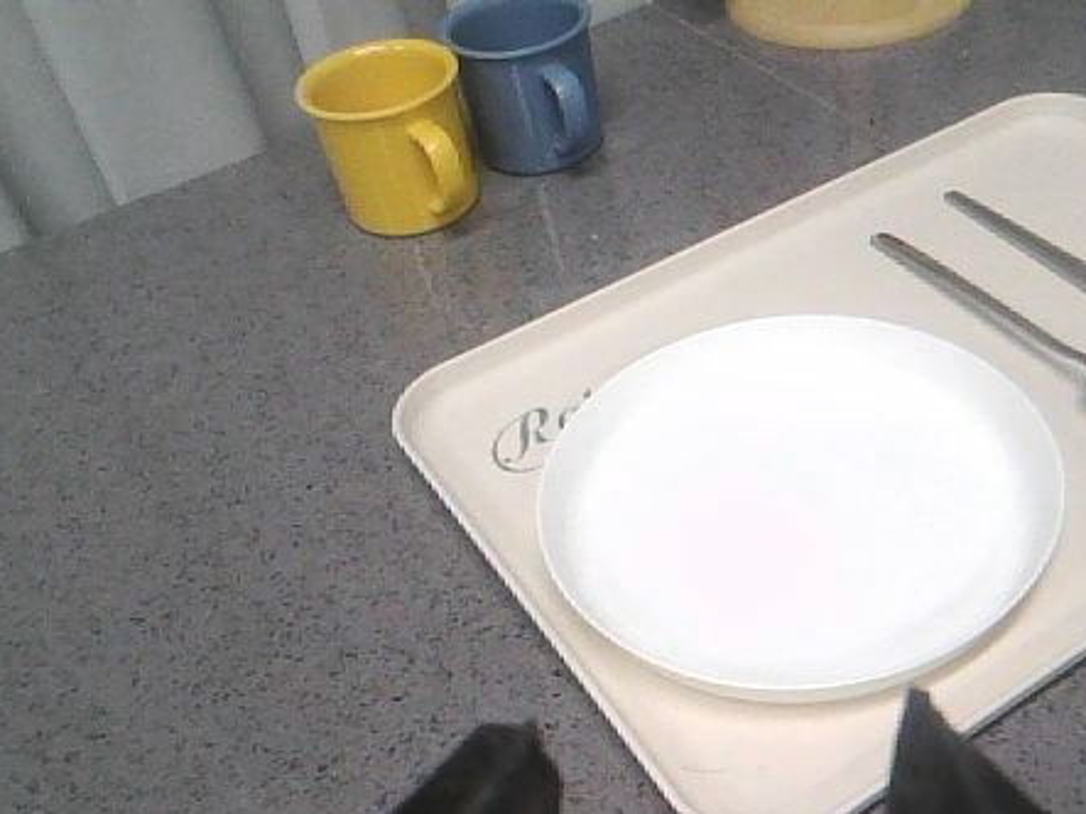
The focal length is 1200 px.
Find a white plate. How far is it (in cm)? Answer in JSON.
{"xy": [797, 503], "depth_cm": 43.3}
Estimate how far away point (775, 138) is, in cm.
62.3
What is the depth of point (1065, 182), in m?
0.564
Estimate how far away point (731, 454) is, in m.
0.454
